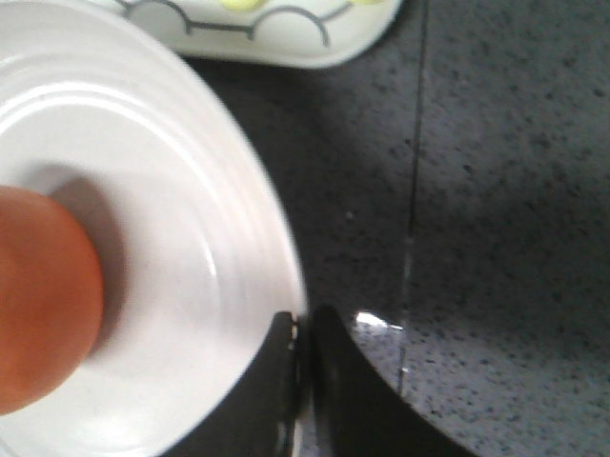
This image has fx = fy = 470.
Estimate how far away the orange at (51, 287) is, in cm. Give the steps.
Real size ≈ 6.4 cm
Opposite edges: (51, 200), (51, 390)
Apparent size = 390 - 200 = 190 px
Depth = focal length × real size / apparent size = 470 × 6.4 / 190 = 15.8 cm
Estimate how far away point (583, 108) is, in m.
0.17
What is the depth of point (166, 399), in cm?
17.2
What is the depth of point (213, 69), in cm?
19.2
